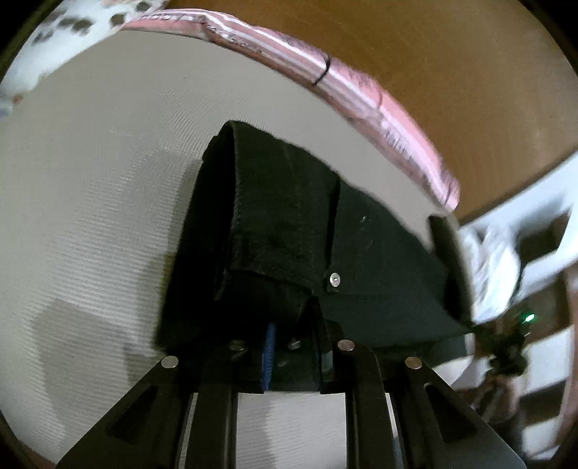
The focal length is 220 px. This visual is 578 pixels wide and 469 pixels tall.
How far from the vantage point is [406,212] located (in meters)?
0.448

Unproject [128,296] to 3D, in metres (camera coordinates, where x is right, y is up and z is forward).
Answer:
(-0.117, -0.038, 0.128)

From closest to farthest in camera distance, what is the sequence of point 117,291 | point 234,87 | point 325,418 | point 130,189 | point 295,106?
1. point 117,291
2. point 130,189
3. point 325,418
4. point 234,87
5. point 295,106

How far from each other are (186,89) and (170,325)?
0.886 feet

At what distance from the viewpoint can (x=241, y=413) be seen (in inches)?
5.57

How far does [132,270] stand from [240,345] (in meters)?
0.117

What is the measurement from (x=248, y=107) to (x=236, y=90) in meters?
0.040

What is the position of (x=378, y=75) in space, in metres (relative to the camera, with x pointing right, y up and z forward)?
(0.250, 0.478, 0.461)

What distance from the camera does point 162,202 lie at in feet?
0.539

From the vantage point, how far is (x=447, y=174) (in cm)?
62.0

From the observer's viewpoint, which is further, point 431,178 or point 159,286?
point 431,178

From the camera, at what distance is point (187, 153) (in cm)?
19.1

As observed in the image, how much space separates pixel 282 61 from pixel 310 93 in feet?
0.301

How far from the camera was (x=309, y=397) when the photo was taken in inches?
7.06

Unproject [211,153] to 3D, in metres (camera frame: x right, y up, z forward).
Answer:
(-0.054, 0.063, 0.139)

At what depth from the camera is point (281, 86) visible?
327 millimetres

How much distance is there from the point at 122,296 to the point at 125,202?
0.076m

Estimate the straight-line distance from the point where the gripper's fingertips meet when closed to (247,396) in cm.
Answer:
10.1

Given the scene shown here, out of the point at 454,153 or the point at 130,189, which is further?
the point at 454,153

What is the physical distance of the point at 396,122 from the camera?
0.426 metres

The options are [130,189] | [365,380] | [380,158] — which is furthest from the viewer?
[380,158]

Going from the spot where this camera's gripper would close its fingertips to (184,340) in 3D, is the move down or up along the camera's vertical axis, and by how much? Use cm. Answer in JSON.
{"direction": "down", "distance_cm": 2.9}

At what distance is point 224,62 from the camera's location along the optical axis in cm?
26.6

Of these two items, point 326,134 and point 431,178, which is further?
point 431,178

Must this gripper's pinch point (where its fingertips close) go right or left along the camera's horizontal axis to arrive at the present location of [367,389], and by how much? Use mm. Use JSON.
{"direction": "right", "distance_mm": 23}

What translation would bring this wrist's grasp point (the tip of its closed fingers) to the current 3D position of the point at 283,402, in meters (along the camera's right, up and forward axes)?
(-0.006, -0.108, 0.033)

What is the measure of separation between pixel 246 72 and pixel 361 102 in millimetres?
244
